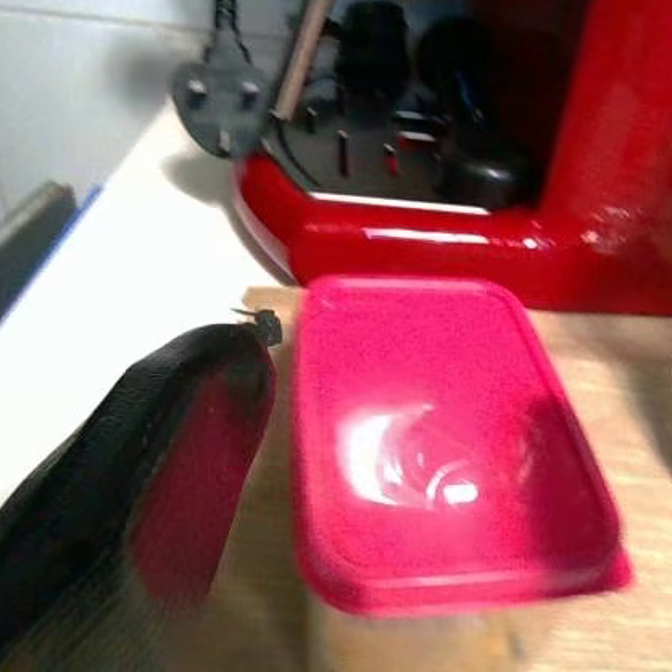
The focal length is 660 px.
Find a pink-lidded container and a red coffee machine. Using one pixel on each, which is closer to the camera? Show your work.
Pink-lidded container: at (456, 510), depth ≈ 12.5 cm
Red coffee machine: at (627, 12), depth ≈ 21.8 cm
Depths: 12.5 < 21.8
Closer: pink-lidded container
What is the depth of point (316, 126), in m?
0.33
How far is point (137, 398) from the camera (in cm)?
7.2
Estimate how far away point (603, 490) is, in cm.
13.0
